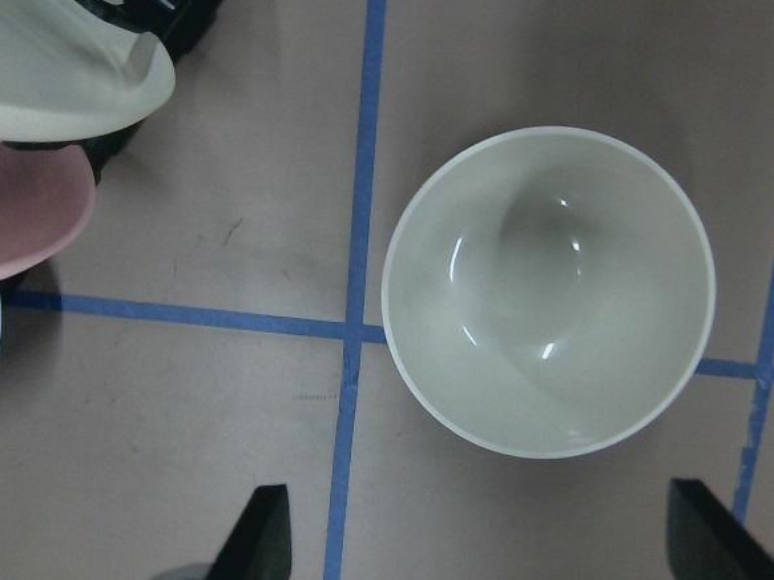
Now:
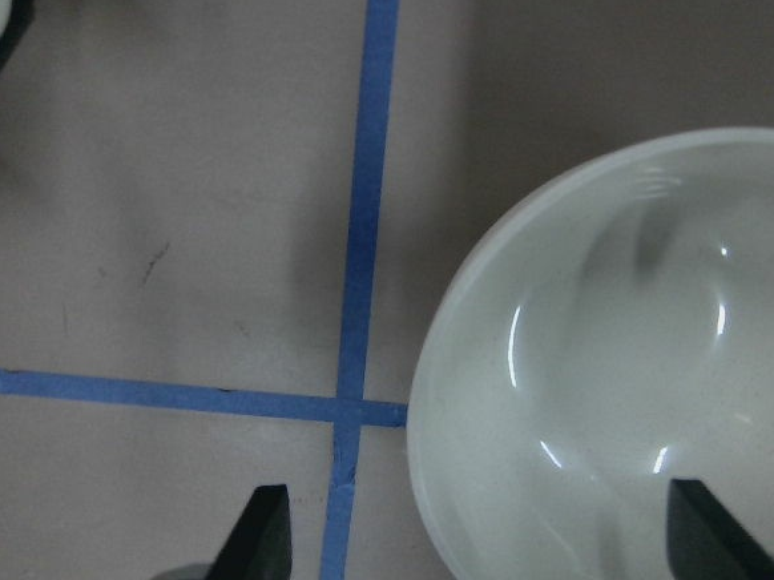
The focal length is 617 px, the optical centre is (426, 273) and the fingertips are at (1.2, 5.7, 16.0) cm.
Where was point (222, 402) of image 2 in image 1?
[271, 325]
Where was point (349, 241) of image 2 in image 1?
[353, 216]
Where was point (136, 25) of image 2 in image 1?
[227, 87]
